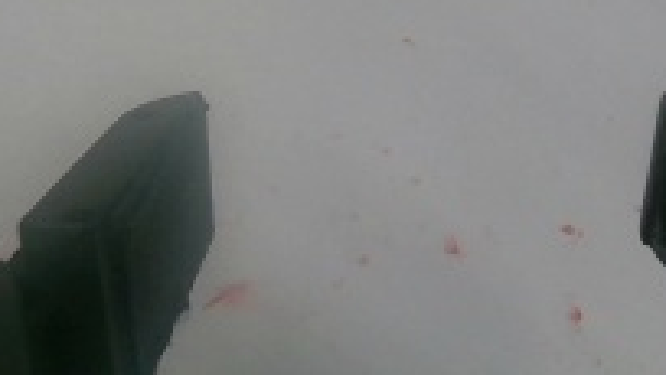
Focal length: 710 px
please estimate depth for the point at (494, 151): The camera is separated from the point at (494, 151) by 204 mm.
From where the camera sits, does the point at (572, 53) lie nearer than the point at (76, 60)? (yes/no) no
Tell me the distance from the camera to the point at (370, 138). Measured from the camera, the point at (370, 138) is 191 mm away.
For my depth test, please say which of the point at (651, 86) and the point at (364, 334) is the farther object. Measured from the camera, the farther of the point at (651, 86) and the point at (364, 334) is the point at (651, 86).
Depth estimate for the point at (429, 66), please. From the lens, the point at (429, 66) is about 215 mm away.
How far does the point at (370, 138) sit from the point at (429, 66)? The vector from the point at (429, 66) to the point at (370, 138) has a length of 39 mm.
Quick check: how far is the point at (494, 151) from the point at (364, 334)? Straight-line distance, the point at (494, 151) to the point at (364, 334): 73 mm.
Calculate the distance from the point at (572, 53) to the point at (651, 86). The vector from the point at (572, 53) to the point at (651, 86) has a length of 32 mm.
